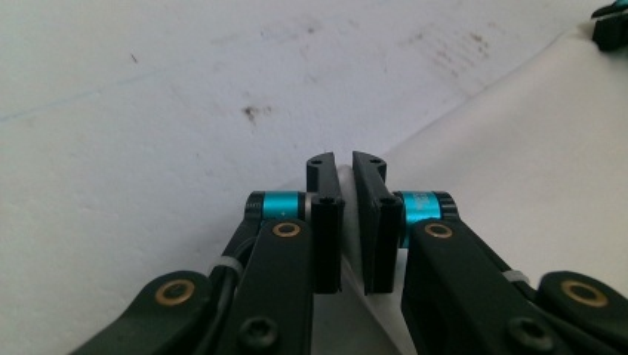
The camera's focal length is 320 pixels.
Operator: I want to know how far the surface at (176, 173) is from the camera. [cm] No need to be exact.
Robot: 12
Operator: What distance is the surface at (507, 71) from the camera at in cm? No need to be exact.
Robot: 21
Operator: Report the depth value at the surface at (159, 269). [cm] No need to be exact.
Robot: 10
